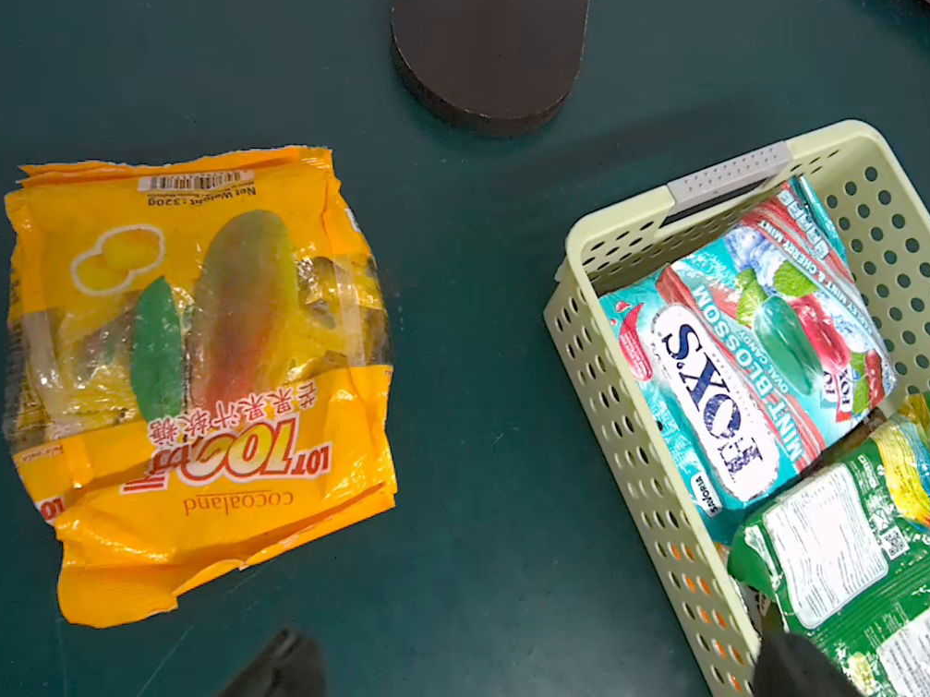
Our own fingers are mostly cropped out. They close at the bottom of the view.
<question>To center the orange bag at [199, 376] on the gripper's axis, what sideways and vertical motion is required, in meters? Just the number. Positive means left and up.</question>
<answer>0.142, -0.049</answer>
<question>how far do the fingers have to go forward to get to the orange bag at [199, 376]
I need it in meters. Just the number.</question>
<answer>0.158</answer>
